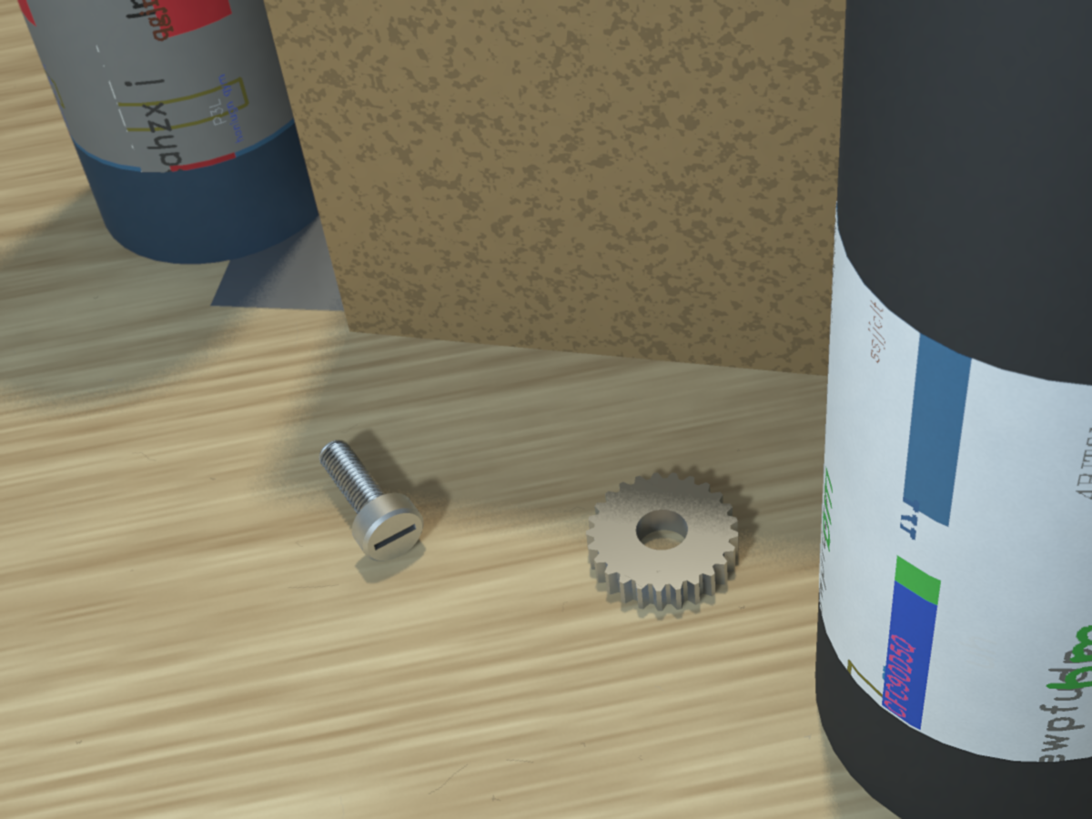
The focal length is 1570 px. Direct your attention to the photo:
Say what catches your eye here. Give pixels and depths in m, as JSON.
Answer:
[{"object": "bolt", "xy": [376, 510], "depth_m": 0.431}]

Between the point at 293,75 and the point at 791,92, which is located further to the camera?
the point at 293,75

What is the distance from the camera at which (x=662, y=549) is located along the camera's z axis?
43.6 cm

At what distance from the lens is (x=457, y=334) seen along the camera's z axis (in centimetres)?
49.9

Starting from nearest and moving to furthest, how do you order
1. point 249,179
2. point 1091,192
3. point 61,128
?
point 1091,192
point 249,179
point 61,128

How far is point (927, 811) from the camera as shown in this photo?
36.4 cm

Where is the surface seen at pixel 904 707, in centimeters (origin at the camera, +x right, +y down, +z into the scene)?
(7.8, 6.5, 34.2)

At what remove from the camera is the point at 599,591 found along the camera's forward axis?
42.8 cm

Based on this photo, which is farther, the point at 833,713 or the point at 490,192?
the point at 490,192

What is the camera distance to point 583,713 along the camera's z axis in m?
0.402

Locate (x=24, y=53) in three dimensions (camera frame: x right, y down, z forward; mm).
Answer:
(-214, -146, 645)

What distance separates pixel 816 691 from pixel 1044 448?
144mm

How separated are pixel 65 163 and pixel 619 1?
10.92 inches

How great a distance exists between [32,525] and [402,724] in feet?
0.453

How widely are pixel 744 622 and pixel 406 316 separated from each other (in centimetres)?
15.3

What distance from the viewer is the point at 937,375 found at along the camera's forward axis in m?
0.269

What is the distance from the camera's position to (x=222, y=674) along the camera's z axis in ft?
1.382

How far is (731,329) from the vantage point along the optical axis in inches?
18.52
